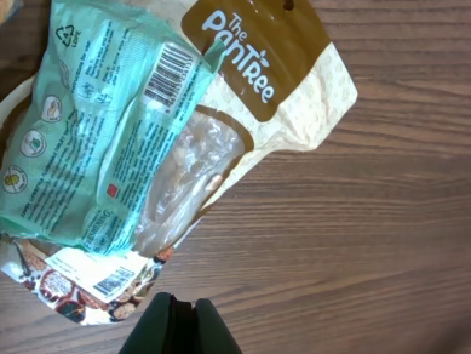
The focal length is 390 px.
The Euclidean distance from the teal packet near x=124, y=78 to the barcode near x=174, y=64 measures 0.023 metres.
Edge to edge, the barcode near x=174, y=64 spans 0.013 metres.
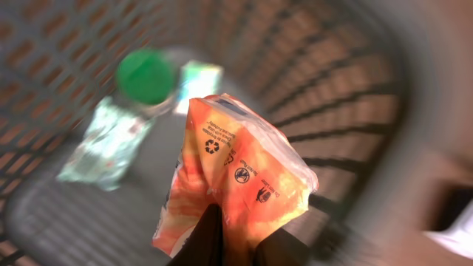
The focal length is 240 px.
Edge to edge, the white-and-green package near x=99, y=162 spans 0.068 metres.
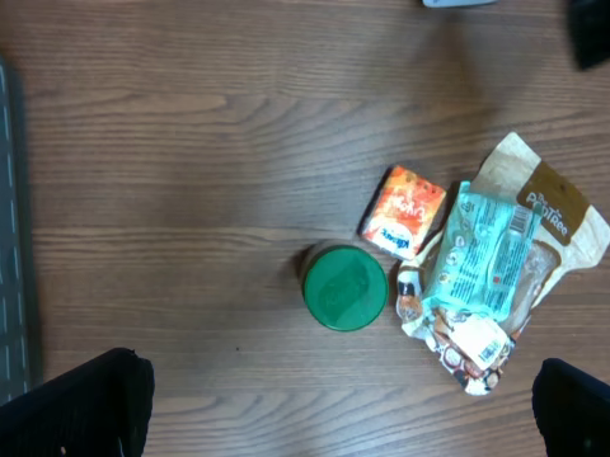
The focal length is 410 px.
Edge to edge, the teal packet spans 0.073 metres.
